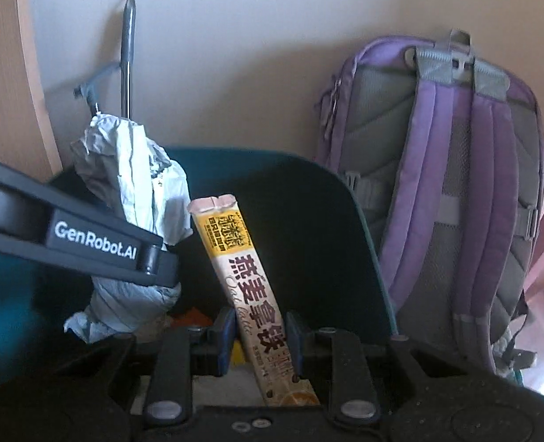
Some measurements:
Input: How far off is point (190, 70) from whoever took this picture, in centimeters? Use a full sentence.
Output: From the viewpoint of this photo, point (190, 70) is 47.1 centimeters away.
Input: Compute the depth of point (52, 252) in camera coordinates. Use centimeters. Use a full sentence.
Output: The depth of point (52, 252) is 7.1 centimeters.
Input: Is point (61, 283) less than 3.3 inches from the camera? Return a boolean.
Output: false
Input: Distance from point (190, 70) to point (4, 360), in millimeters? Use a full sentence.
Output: Taking depth into account, point (4, 360) and point (190, 70) are 466 millimeters apart.
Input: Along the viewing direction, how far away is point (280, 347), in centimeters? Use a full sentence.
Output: The camera sees point (280, 347) at a depth of 14.2 centimeters.
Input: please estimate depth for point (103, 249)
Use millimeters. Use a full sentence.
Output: Point (103, 249) lies at roughly 89 millimeters from the camera.
